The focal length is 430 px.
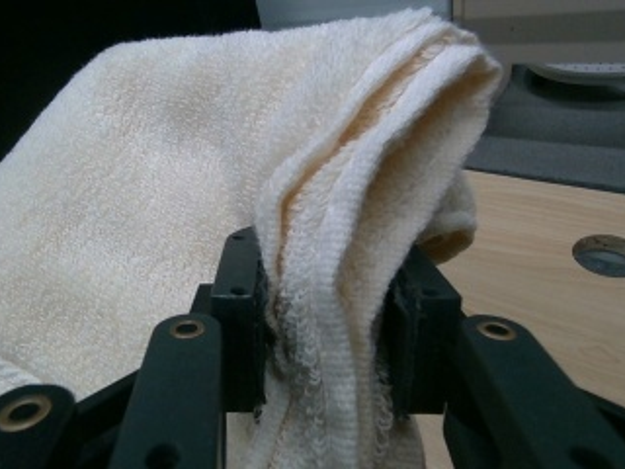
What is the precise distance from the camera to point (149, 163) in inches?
4.23

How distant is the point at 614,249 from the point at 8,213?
412 mm

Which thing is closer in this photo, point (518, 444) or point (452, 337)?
point (518, 444)

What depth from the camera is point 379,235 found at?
7.8cm

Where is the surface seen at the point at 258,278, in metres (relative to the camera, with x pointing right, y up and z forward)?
(-0.010, -0.008, 0.079)

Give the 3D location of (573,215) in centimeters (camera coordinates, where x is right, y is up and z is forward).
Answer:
(23.3, 1.7, 39.9)

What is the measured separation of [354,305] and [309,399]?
0.02 meters

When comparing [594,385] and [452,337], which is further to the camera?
[594,385]

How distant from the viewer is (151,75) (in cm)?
11.5

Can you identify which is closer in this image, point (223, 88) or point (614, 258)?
point (223, 88)

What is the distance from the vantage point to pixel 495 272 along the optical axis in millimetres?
366

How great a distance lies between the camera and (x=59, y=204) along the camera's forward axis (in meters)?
0.11

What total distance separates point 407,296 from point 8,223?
0.336 ft

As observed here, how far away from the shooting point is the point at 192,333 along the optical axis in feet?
0.22

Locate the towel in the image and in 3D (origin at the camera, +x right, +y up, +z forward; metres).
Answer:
(159, 196), at (-0.038, 0.009, 0.102)

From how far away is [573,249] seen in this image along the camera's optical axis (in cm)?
36.9

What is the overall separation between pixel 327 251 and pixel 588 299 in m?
0.33

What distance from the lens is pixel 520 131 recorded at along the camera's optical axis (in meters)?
1.56
